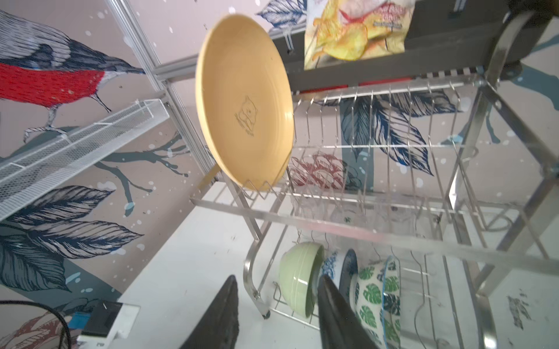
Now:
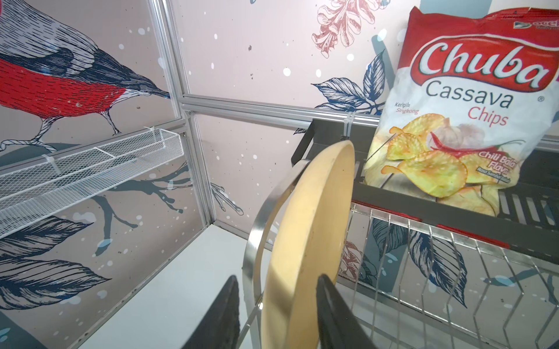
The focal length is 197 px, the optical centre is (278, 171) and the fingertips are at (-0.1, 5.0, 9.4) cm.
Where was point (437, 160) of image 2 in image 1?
[349, 32]
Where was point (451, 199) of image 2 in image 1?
[361, 58]
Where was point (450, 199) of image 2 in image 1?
[361, 58]
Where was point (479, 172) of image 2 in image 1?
[375, 26]
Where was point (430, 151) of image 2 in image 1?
[343, 27]
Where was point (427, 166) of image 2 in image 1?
[341, 39]
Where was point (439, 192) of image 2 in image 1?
[351, 56]
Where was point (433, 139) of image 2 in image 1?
[343, 15]
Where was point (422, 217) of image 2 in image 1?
[346, 82]
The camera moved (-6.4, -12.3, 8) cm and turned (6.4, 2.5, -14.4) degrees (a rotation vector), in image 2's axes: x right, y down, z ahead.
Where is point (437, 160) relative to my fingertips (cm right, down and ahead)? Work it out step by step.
Same point in image 1: (349, 32)
Lens distortion: small, but non-square pixels can throw off triangulation
Depth ≈ 24.9 cm
Right of the camera = (x - centre x) · depth / focal length = (437 - 278) · 24.9 / 197 = 20.1 cm
Down from the camera = (y - centre y) · depth / focal length = (160 - 171) · 24.9 / 197 = -1.4 cm
Offset = (right, down, depth) - fingertips = (20.1, -1.4, 24.9) - (-0.1, 5.0, 9.4) = (20.2, -6.4, 15.5) cm
Would closing now pinch that exact spot? no
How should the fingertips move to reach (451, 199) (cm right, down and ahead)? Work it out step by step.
Same point in image 1: (361, 58)
Lens distortion: small, but non-square pixels can throw off triangulation
Depth ≈ 23.7 cm
Right of the camera ≈ 20.9 cm
Down from the camera ≈ 3.2 cm
Offset = (right, down, depth) - fingertips = (20.9, 3.2, 23.7) - (-0.1, 5.0, 9.4) = (21.0, -1.8, 14.3) cm
Would closing now pinch that exact spot? no
